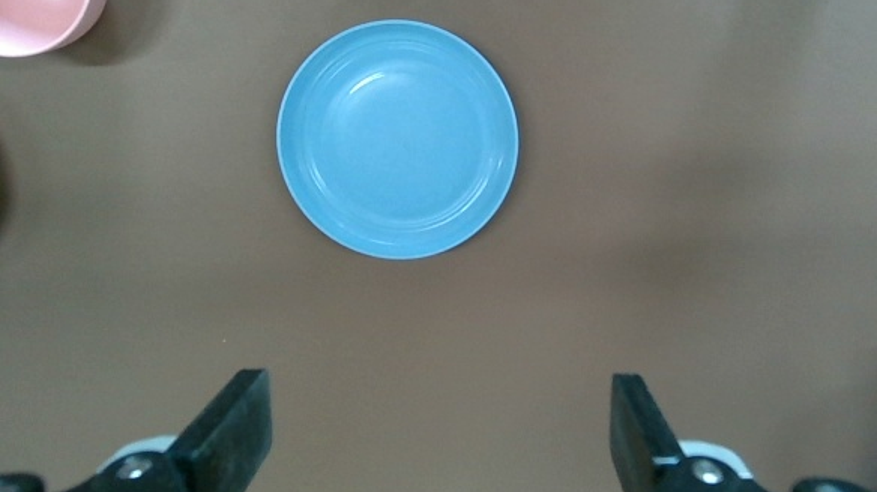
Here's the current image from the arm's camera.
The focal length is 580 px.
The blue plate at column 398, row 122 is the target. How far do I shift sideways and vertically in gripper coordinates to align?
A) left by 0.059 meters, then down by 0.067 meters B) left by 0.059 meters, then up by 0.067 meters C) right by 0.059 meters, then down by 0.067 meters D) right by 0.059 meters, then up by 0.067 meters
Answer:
B
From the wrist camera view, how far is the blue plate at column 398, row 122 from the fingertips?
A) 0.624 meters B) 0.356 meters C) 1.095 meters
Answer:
B
